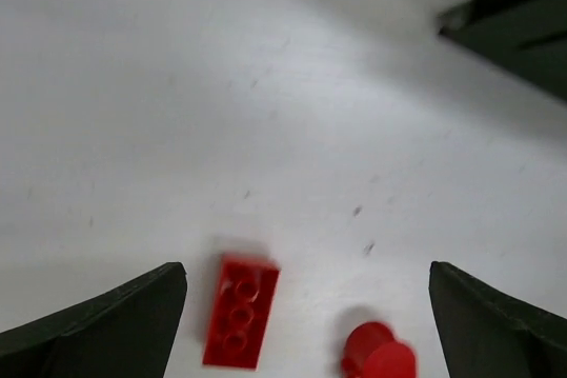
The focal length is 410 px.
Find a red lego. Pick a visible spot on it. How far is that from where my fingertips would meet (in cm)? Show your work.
Where the fingertips would meet: at (304, 270), depth ≈ 14.9 cm
Red lego: at (246, 287), depth ≈ 23.4 cm
Forward = object depth - fingertip depth = 23.4 - 14.9 = 8.5 cm
Right of the fingertips ≈ -3.6 cm
Down from the fingertips ≈ 1.9 cm
Total distance = √(forward² + right² + down²) = √(8.5² + (-3.6)² + 1.9²) = 9.4 cm
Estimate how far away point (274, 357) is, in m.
0.27
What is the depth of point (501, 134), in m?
0.29
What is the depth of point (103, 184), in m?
0.22
